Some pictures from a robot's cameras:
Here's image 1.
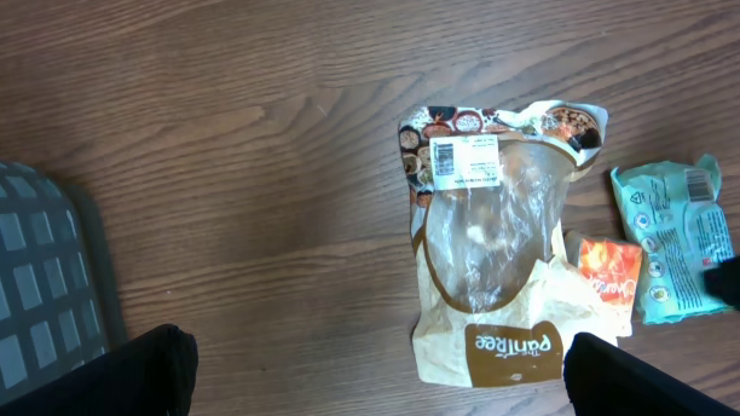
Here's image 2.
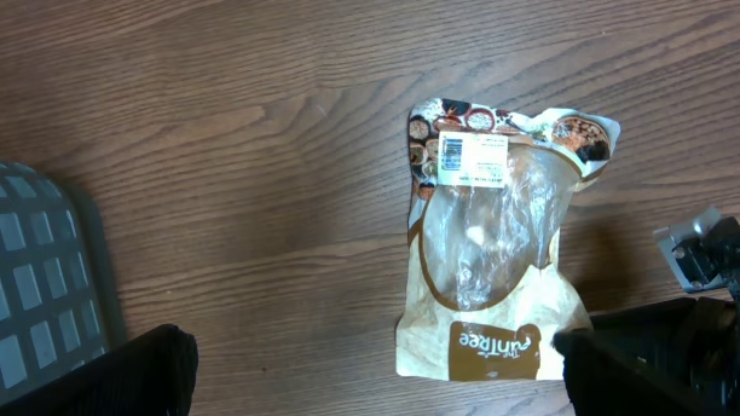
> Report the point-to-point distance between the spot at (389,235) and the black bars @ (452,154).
about 8.5 cm
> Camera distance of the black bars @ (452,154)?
about 28.4 cm
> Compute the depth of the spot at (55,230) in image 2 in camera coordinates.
about 26.6 cm
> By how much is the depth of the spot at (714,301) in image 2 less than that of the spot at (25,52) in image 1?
9.1 cm
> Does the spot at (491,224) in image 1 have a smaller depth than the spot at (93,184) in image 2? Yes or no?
yes
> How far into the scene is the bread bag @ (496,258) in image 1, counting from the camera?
about 28.7 cm
